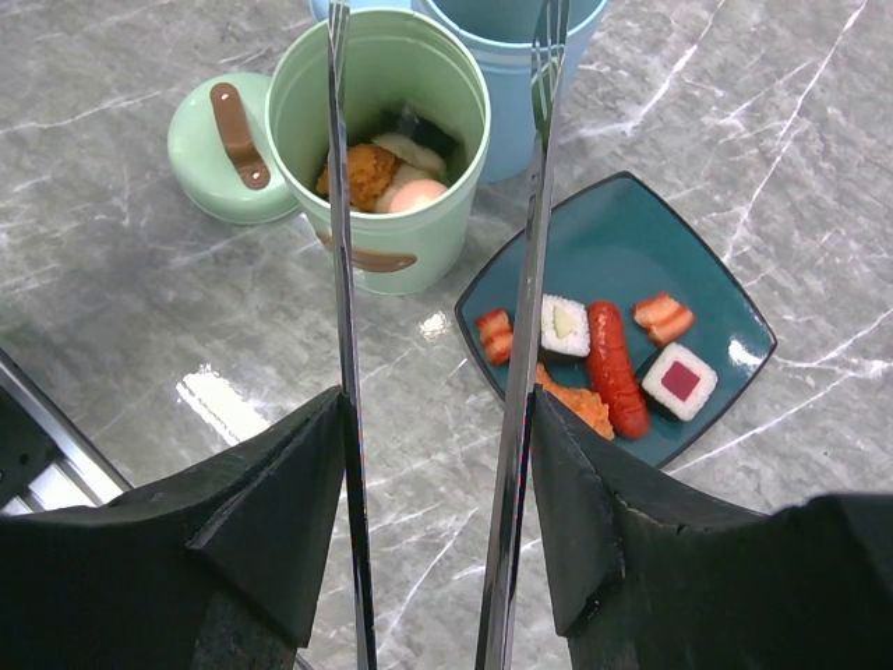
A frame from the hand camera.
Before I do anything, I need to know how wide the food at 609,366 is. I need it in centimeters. 2.7 centimeters.
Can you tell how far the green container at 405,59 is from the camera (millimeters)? 291 millimeters.
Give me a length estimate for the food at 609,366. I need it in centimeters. 9.3 centimeters.
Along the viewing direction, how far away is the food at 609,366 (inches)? 14.3 inches.
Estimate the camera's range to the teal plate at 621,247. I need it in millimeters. 396 millimeters.
